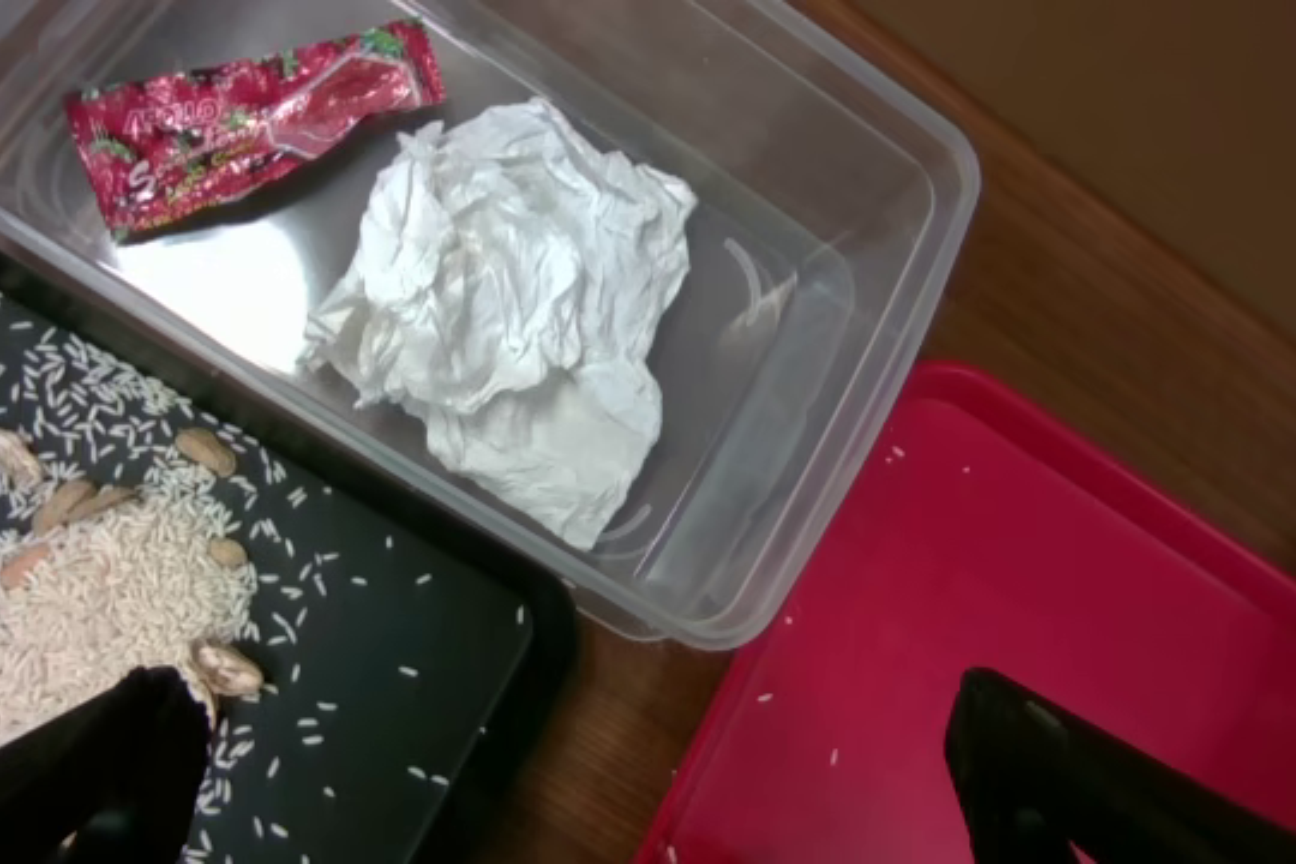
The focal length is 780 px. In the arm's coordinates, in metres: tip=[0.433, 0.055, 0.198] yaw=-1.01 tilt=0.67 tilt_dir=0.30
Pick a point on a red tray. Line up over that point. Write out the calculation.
Red tray: at (1004, 560)
Spot straight below the gripper: (466, 622)
Gap right in the picture ≈ 0.233 m
Gap up in the picture ≈ 0.026 m
Picture right, in the arm's axes = (cos(yaw), sin(yaw)) = (cos(-1.01), sin(-1.01)) = (0.532, -0.847)
Picture up, in the arm's axes = (-sin(yaw), cos(yaw)) = (0.847, 0.532)
Move = gap right * picture right + gap up * picture up = 0.233 * (0.532, -0.847) + 0.026 * (0.847, 0.532) = (0.146, -0.184) m
Target = tip + move = (0.433, 0.055) + (0.146, -0.184) = (0.579, -0.129) m
Length of the move = sqrt(0.146^2 + (-0.184)^2) = 0.235 m
Lined up before moving (within 0.02 m)? 0.235 >= 0.02, so no
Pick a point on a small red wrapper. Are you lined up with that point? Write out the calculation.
Small red wrapper: at (188, 135)
Spot straight below the gripper: (466, 622)
Gap right in the picture ≈ -0.109 m
Gap up in the picture ≈ 0.177 m
Picture right, in the arm's axes = (cos(yaw), sin(yaw)) = (cos(-1.01), sin(-1.01)) = (0.532, -0.847)
Picture up, in the arm's axes = (-sin(yaw), cos(yaw)) = (0.847, 0.532)
Move = gap right * picture right + gap up * picture up = -0.109 * (0.532, -0.847) + 0.177 * (0.847, 0.532) = (0.092, 0.186) m
Target = tip + move = (0.433, 0.055) + (0.092, 0.186) = (0.525, 0.241) m
Length of the move = sqrt(0.092^2 + 0.186^2) = 0.208 m
Lined up (within 0.02 m)? 0.208 >= 0.02, so no
